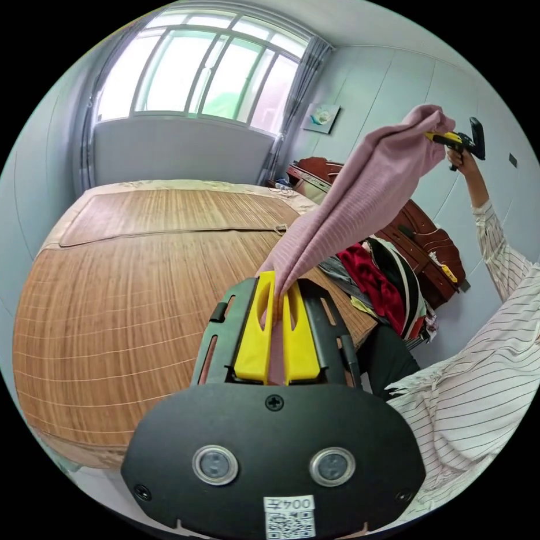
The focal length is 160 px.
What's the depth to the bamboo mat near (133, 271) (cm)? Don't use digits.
sixty-two centimetres

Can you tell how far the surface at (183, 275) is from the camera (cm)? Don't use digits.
seventy-two centimetres

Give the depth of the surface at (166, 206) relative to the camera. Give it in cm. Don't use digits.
one hundred thirteen centimetres

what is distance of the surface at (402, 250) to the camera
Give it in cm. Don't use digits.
one hundred fifty-three centimetres

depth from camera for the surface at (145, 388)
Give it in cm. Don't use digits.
thirty-three centimetres

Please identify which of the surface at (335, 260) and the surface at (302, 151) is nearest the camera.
the surface at (335, 260)

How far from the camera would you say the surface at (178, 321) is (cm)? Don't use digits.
fifty-five centimetres

